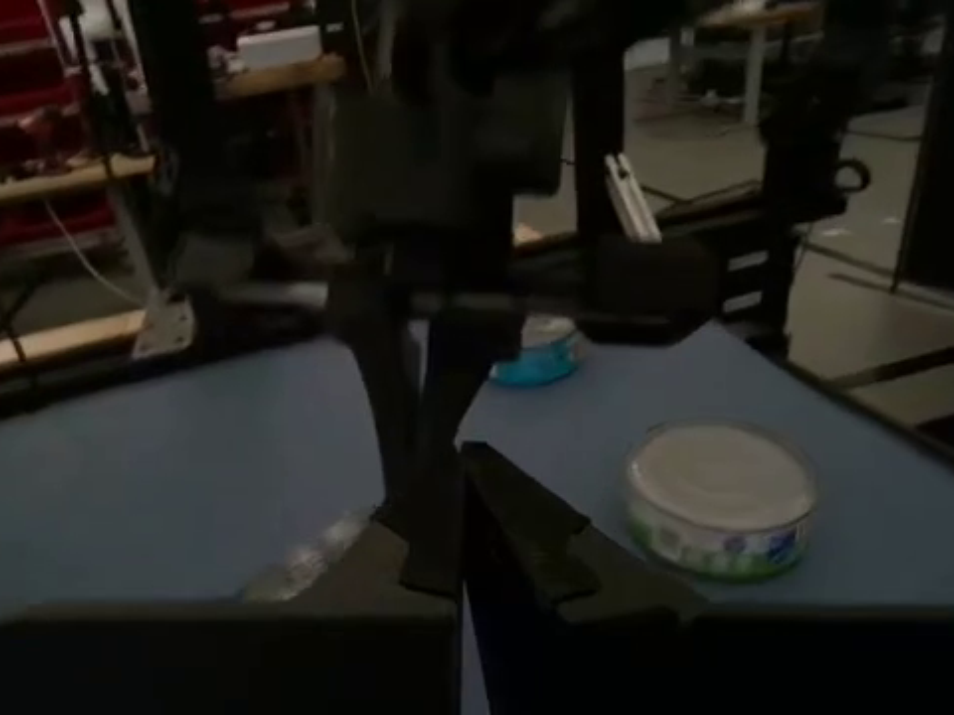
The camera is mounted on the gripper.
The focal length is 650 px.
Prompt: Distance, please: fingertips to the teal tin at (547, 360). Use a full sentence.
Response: The Euclidean distance from the gripper fingertips to the teal tin at (547, 360) is 351 millimeters.

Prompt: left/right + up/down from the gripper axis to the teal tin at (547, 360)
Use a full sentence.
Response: To center the teal tin at (547, 360) on the tool axis, the gripper moves 83 millimeters right and 96 millimeters down.

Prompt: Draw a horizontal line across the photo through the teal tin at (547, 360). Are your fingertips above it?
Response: No.

